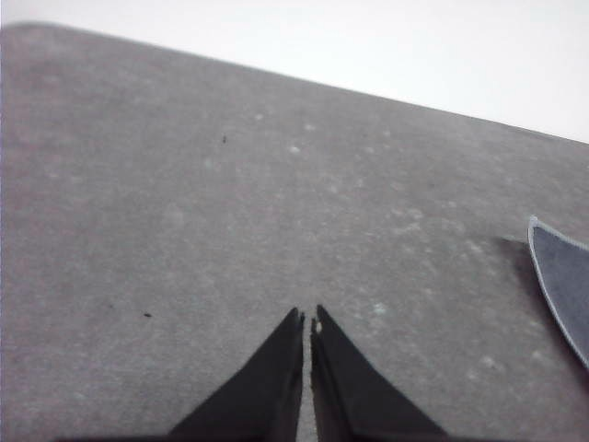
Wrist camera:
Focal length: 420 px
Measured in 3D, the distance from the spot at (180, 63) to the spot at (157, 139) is 251 millimeters.
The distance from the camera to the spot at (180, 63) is 621 millimeters.
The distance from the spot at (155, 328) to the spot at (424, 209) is 290 millimeters.
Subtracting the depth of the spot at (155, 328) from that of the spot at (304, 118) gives 316 millimeters.
